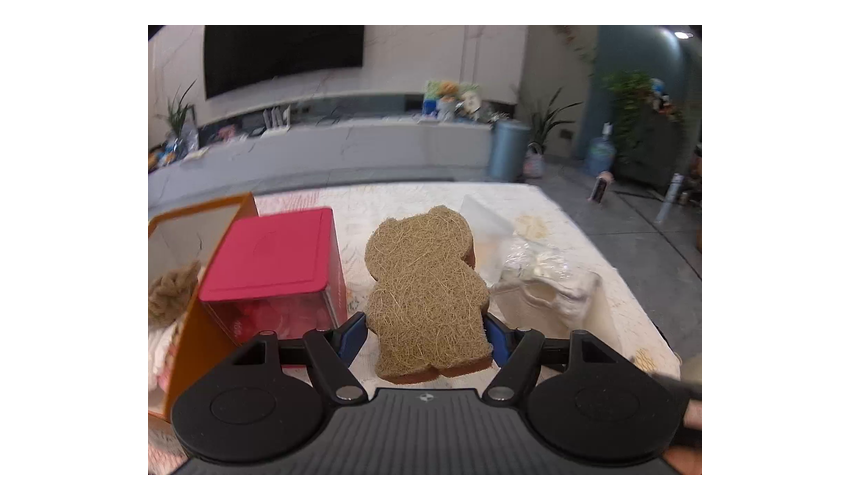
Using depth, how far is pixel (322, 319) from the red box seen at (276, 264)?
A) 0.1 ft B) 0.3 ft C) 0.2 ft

C

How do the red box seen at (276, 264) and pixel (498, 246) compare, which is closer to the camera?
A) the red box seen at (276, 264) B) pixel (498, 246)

A

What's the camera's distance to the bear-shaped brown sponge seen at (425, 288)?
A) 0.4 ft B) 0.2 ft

A

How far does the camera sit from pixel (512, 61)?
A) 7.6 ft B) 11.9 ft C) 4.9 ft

C

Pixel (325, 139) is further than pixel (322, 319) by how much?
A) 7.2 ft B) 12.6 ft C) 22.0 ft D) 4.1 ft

D

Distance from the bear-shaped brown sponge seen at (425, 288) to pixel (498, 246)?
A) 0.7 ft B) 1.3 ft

A

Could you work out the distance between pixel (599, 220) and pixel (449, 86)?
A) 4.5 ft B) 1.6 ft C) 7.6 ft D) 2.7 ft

A

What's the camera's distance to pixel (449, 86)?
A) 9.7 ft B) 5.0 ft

B

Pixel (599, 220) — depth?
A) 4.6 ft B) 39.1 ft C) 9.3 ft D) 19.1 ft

A

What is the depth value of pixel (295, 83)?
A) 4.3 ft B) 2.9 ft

A

